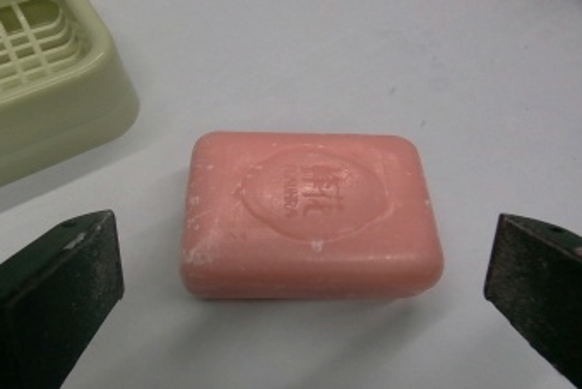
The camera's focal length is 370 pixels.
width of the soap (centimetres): 5.1
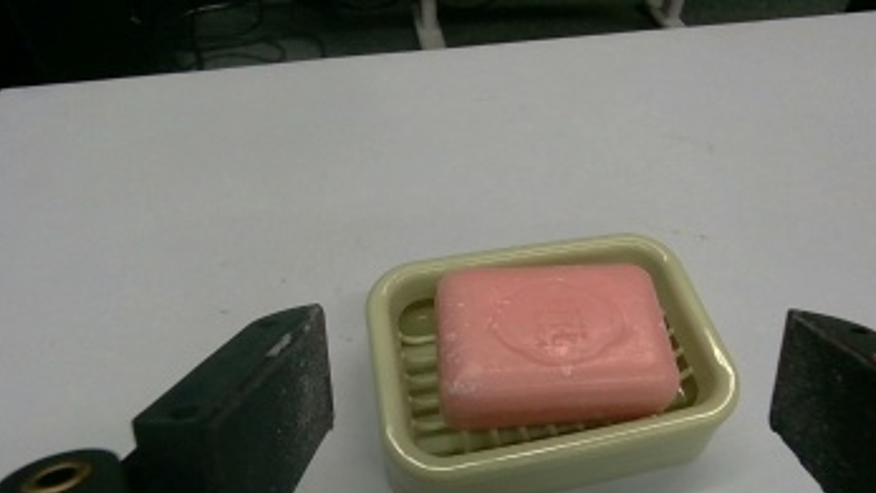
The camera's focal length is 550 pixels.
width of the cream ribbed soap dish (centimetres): 11.9
